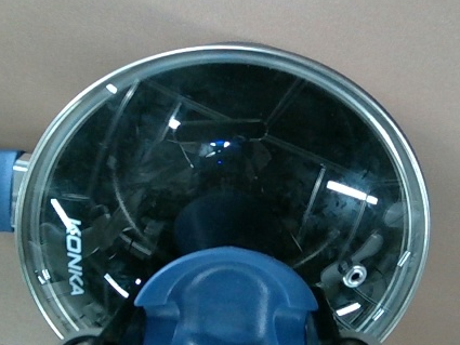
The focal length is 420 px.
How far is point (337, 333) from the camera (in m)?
0.123
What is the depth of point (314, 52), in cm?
24.3
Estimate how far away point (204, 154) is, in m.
0.174
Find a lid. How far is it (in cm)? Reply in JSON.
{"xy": [237, 145], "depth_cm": 17.4}
